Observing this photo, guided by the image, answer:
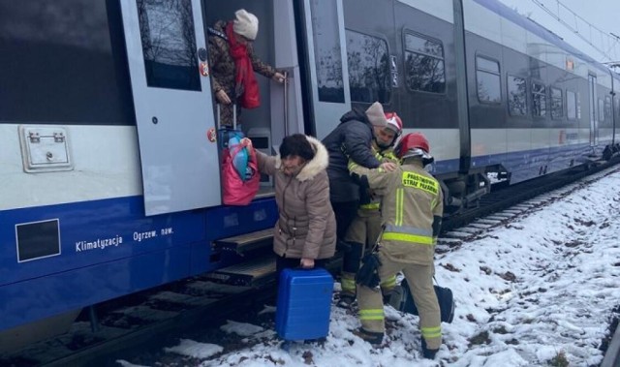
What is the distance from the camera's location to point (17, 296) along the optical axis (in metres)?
3.35

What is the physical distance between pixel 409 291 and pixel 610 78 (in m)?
21.2

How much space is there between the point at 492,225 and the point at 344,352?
241 inches

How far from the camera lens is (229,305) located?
17.3 ft

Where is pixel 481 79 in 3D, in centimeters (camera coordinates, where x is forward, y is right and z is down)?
(993, 277, -167)

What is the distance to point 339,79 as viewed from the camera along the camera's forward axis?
612 cm

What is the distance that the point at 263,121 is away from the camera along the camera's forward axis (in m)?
6.30

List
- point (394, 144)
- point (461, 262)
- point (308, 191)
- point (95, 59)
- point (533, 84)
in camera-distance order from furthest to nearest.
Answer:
1. point (533, 84)
2. point (461, 262)
3. point (394, 144)
4. point (308, 191)
5. point (95, 59)

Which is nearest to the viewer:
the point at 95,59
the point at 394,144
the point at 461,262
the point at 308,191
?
the point at 95,59

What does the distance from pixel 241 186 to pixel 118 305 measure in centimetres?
167

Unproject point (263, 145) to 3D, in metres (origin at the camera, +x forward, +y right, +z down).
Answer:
(6.33, -0.47, -0.39)

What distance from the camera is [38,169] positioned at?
3410 mm

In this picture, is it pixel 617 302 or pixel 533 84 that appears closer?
pixel 617 302

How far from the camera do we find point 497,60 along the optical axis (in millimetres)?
10656

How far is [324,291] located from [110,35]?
2261mm

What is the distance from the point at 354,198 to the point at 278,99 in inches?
53.6

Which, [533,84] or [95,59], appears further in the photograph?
[533,84]

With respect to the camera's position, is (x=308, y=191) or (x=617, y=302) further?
(x=617, y=302)

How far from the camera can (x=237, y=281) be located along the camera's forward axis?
15.6ft

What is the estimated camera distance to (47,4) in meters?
3.53

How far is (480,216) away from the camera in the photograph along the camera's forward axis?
1111 cm

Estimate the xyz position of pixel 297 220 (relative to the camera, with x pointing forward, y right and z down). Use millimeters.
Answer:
(4602, -90, 275)

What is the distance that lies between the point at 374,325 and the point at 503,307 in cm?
191
